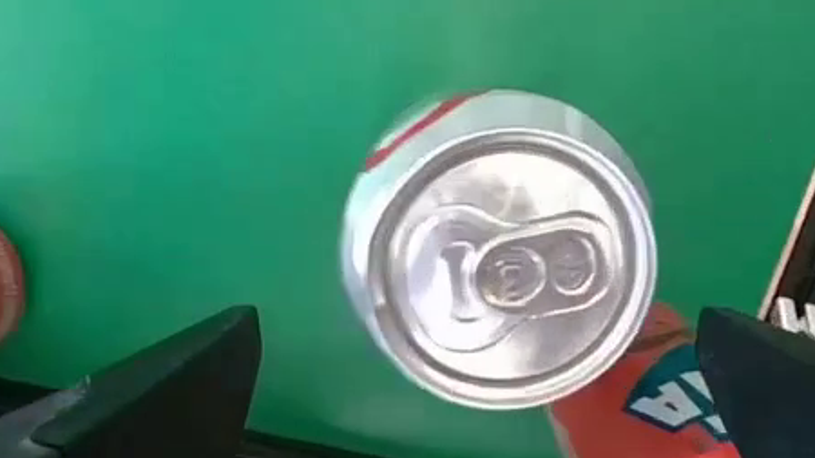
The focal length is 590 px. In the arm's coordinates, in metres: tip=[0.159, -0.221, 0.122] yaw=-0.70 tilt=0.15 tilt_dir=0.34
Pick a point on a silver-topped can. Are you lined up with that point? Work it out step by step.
Silver-topped can: pixel (500, 270)
Spot straight below the gripper: (482, 329)
Offset right in the image ≈ 0.003 m
Offset up in the image ≈ 0.010 m
Image right, in the arm's axes = (cos(yaw), sin(yaw)) = (cos(-0.70), sin(-0.70)) = (0.765, -0.644)
Image up, in the arm's axes = (-sin(yaw), cos(yaw)) = (0.644, 0.765)
Move = offset right · image right + offset up · image up = 0.003 · (0.765, -0.644) + 0.010 · (0.644, 0.765) = (0.009, 0.006) m
Goal = tip + move = (0.159, -0.221) + (0.009, 0.006) = (0.168, -0.215) m
Length of the move = √(0.009² + 0.006²) = 0.011 m
Lined up (within 0.02 m)? 0.011 < 0.02, so yes
